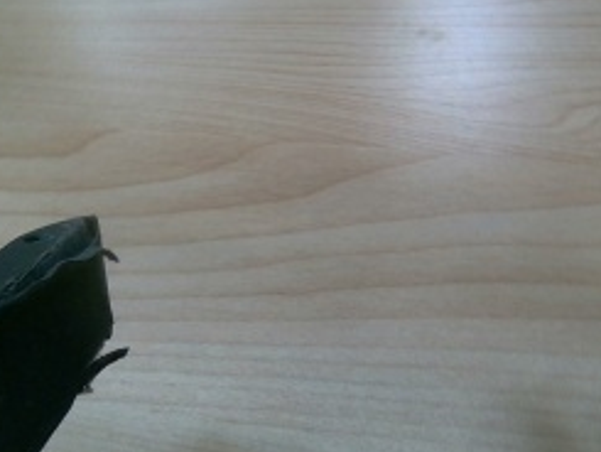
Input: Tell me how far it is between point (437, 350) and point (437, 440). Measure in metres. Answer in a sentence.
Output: Taking depth into account, point (437, 350) and point (437, 440) are 0.020 metres apart.
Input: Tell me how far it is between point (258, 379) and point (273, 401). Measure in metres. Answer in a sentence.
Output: Taking depth into account, point (258, 379) and point (273, 401) are 0.006 metres apart.
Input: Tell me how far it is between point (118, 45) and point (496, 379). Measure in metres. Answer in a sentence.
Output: Taking depth into account, point (118, 45) and point (496, 379) are 0.177 metres apart.
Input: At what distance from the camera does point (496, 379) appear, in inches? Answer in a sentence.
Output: The camera is separated from point (496, 379) by 4.6 inches.
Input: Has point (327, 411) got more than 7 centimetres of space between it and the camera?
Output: Yes
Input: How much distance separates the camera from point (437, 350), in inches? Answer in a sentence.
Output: Looking through the camera, point (437, 350) is about 4.8 inches away.
